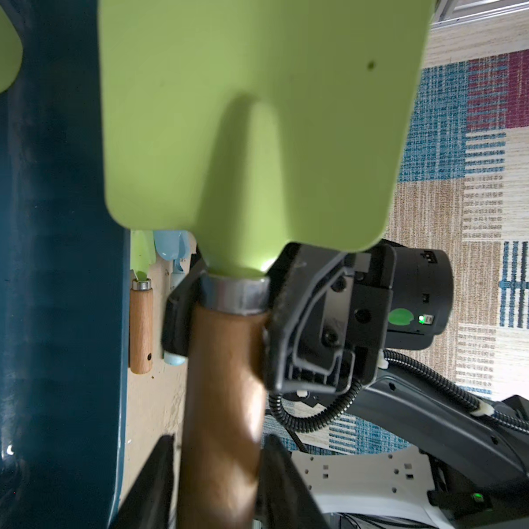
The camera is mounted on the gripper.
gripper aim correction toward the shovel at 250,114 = right: 0.2 inches, up: 3.3 inches
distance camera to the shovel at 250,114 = 2.3 inches
